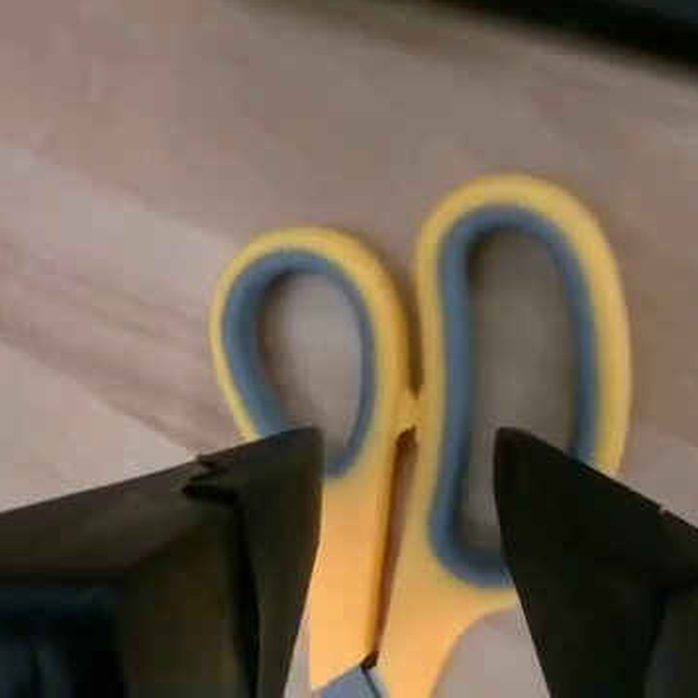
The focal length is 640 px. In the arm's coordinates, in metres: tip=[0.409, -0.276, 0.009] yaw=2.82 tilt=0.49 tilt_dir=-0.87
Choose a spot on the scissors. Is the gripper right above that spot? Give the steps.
Scissors: pixel (432, 402)
Where the gripper would land: (412, 459)
Error right in the picture ≈ 0.004 m
Error up in the picture ≈ 0.010 m
Picture right, in the arm's axes = (cos(yaw), sin(yaw)) = (cos(2.82), sin(2.82)) = (-0.949, 0.316)
Picture up, in the arm's axes = (-sin(yaw), cos(yaw)) = (-0.316, -0.949)
Move = error right × picture right + error up × picture up = 0.004 × (-0.949, 0.316) + 0.010 × (-0.316, -0.949) = (-0.007, -0.008) m
Target = tip + move = (0.409, -0.276) + (-0.007, -0.008) = (0.402, -0.284) m
Distance to move = √((-0.007)² + (-0.008)²) = 0.011 m
Lined up (within 0.02 m)? 0.011 < 0.02, so yes
